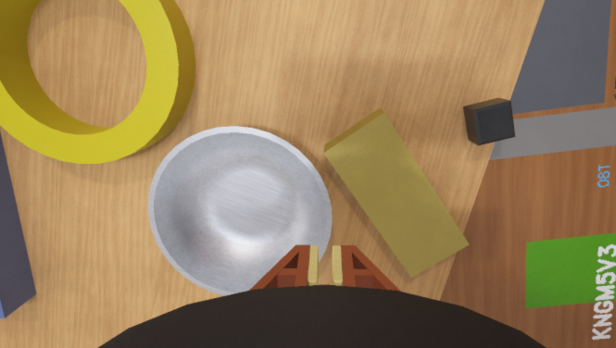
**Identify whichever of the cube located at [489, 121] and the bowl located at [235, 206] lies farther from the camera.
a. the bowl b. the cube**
a

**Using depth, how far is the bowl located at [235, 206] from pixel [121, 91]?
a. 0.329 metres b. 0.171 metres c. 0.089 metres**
c

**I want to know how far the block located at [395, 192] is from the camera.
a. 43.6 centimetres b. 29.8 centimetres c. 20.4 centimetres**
c

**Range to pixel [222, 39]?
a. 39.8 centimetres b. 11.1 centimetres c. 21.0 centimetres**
c

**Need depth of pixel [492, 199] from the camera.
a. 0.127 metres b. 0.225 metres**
b

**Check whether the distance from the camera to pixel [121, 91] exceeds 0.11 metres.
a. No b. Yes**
b

